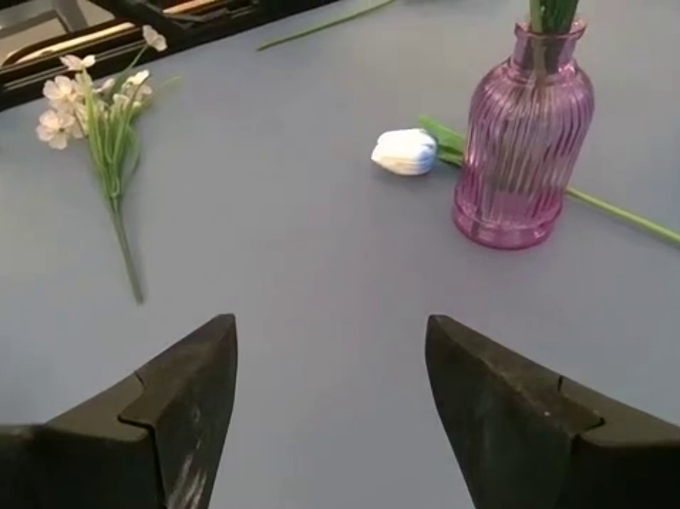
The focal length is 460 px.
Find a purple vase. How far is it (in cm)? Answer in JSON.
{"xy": [532, 101], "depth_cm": 22.4}
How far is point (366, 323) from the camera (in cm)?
26.8
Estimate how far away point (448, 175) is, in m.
0.34
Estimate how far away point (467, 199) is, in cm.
28.4
